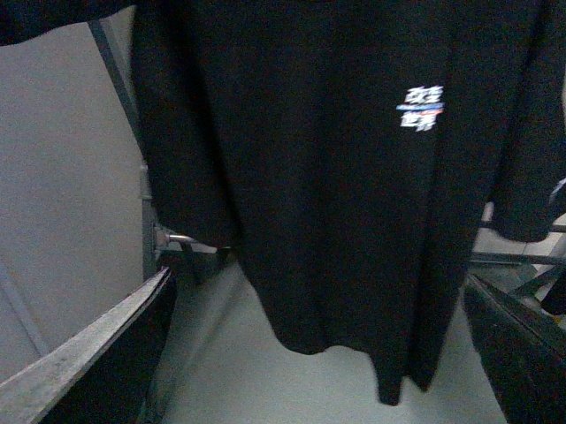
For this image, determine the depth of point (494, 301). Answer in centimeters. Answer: 8.7 cm.
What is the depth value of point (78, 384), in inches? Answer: 2.4 in.
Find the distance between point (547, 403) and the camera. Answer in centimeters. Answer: 7.2 cm.
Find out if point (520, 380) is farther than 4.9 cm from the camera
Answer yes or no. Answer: Yes.
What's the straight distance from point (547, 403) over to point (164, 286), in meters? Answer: 0.089 m.
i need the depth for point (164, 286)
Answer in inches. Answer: 3.6 in.
